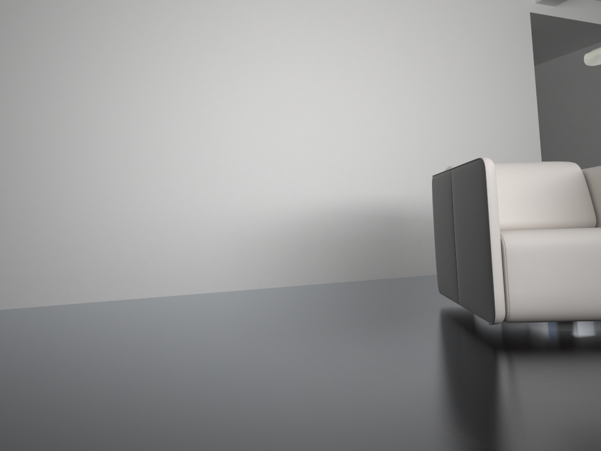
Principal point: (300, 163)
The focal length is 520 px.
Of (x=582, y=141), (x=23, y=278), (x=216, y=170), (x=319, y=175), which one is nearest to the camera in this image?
(x=23, y=278)

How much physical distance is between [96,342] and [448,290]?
156 cm

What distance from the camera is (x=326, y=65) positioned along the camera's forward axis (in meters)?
3.82

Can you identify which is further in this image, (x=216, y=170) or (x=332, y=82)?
(x=332, y=82)

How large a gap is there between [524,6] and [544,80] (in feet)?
6.13

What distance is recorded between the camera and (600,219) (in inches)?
94.5

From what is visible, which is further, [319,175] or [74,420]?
[319,175]

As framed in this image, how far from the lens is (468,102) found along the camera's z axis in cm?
429

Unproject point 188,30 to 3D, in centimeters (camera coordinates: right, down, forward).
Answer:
(-75, -88, 344)

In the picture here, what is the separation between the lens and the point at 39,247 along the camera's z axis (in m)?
2.96

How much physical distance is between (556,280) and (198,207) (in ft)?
7.13

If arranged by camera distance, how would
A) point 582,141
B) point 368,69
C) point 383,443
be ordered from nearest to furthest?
point 383,443
point 368,69
point 582,141

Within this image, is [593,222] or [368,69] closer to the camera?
[593,222]

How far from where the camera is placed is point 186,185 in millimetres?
3323

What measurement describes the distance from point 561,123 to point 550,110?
9.2 inches

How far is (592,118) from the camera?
5643 millimetres

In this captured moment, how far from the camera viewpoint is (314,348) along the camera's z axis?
179cm

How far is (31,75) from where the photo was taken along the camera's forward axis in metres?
3.05

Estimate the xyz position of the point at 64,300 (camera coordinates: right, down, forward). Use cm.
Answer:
(-136, 79, 298)

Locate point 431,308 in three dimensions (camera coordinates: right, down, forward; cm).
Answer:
(64, 71, 253)

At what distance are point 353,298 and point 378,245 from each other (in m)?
0.95

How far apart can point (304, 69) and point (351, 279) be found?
5.10 feet

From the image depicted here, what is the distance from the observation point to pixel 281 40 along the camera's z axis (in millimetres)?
3699
